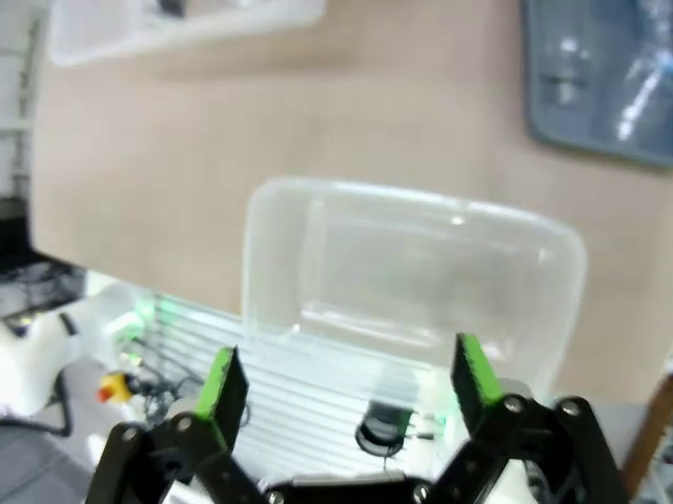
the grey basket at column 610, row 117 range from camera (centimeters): 32.1
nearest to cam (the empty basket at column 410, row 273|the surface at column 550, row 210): surface at column 550, row 210
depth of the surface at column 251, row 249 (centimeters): 38.6
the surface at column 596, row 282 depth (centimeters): 37.2
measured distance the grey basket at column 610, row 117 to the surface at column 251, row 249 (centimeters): 41.9
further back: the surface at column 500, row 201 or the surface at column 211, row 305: surface at column 211, row 305
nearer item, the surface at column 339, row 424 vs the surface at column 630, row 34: surface at column 630, row 34
